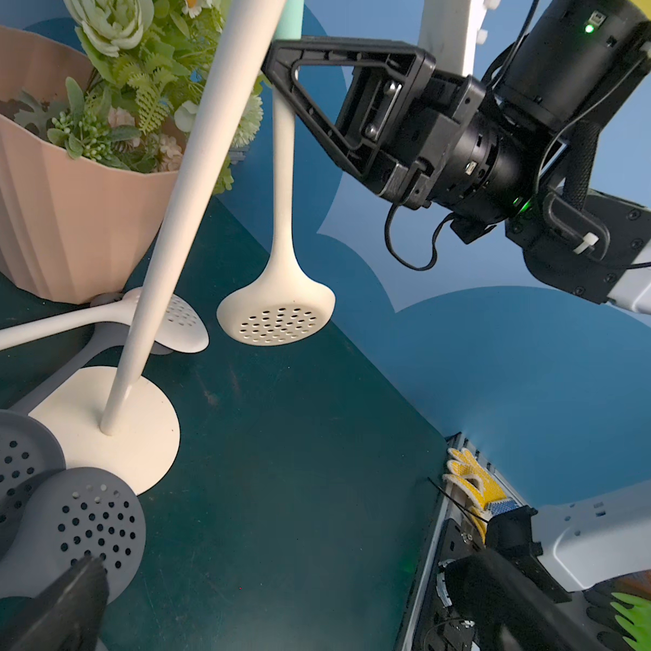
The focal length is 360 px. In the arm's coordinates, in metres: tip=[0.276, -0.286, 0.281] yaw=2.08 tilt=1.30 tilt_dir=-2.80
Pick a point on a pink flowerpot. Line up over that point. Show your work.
Pink flowerpot: at (68, 218)
Where the gripper would land: below the picture
Offset right in the picture ≈ -0.143 m
Offset up in the picture ≈ 0.270 m
Picture right, in the arm's axes = (cos(yaw), sin(yaw)) = (cos(2.08), sin(2.08)) = (-0.487, 0.873)
Picture up, in the arm's axes = (-sin(yaw), cos(yaw)) = (-0.873, -0.487)
Move = offset right × picture right + offset up × picture up = -0.143 × (-0.487, 0.873) + 0.270 × (-0.873, -0.487) = (-0.166, -0.256) m
Goal = tip + move = (0.276, -0.286) + (-0.166, -0.256) = (0.110, -0.542) m
Length of the move = √((-0.166)² + (-0.256)²) = 0.305 m
Already lined up (within 0.02 m)? 0.305 ≥ 0.02, so no
